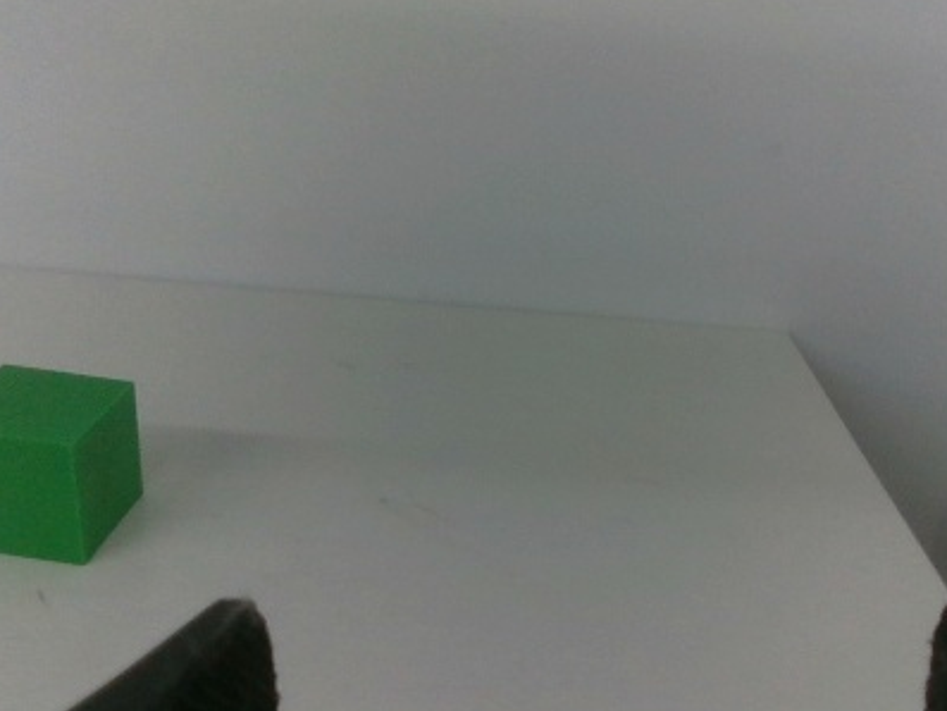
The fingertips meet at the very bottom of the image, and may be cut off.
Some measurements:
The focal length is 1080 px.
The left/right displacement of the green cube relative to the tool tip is 18 centimetres left.
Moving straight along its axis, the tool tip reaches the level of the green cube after 24 centimetres.
